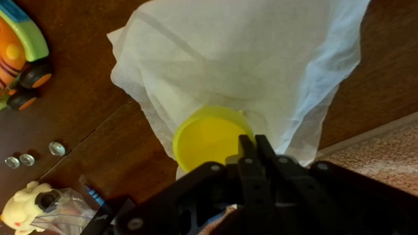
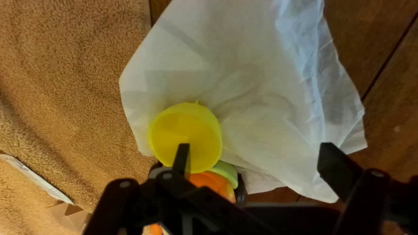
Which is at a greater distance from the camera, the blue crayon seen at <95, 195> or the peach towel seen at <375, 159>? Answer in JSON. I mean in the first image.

{"value": "blue crayon"}

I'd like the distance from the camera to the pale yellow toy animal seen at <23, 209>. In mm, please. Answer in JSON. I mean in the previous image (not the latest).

{"value_mm": 323}

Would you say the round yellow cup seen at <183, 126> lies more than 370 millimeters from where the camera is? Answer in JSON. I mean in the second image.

{"value": false}

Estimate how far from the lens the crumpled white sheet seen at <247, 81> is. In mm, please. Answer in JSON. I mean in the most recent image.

{"value_mm": 185}

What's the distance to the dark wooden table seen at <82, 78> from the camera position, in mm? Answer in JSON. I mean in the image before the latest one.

{"value_mm": 240}

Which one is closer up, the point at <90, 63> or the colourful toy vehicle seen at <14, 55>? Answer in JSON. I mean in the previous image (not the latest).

{"value": "colourful toy vehicle seen at <14, 55>"}

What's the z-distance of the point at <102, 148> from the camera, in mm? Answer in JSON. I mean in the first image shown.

{"value_mm": 290}

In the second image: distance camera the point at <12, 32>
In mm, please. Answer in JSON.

{"value_mm": 184}

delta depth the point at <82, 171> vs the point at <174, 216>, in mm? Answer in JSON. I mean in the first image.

{"value_mm": 235}

